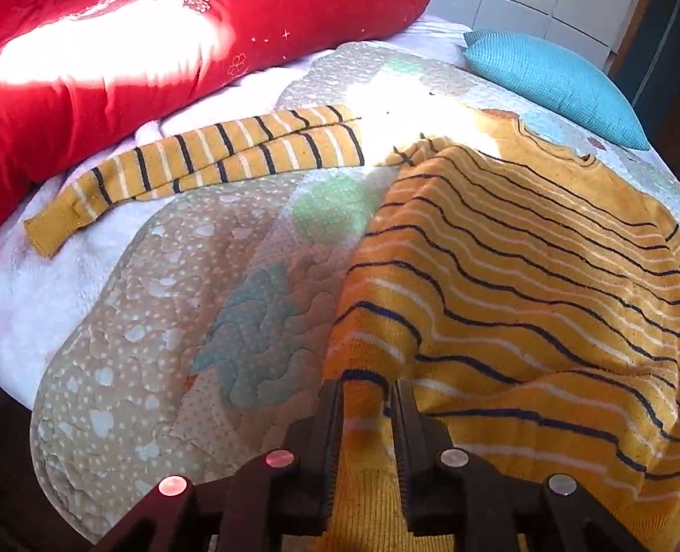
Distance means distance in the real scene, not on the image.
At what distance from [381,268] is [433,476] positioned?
0.472 ft

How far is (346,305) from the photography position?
0.631 ft

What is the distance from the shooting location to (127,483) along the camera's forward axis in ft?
0.44

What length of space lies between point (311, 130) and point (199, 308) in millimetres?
206

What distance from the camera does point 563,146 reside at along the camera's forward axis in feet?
1.41

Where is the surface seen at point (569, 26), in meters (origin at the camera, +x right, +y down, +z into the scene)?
(1.269, -1.482, 1.326)

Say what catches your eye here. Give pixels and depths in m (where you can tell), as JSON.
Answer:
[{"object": "red pillow", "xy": [55, 68]}, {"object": "quilt", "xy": [153, 327], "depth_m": 0.186}, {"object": "yellow striped sweater", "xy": [532, 281], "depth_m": 0.242}]

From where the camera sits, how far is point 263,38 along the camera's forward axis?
39.5 cm

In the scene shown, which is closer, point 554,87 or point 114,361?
point 114,361

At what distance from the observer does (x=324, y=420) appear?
0.295 ft

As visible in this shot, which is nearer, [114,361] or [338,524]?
[338,524]

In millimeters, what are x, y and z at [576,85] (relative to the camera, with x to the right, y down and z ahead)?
(439, -377, 491)

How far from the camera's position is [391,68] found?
1.696ft

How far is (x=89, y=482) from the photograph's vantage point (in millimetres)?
131

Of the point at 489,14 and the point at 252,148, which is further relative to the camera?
the point at 489,14

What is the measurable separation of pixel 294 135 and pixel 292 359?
0.21 meters

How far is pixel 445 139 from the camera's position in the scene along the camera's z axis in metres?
0.35

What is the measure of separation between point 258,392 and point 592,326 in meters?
0.23
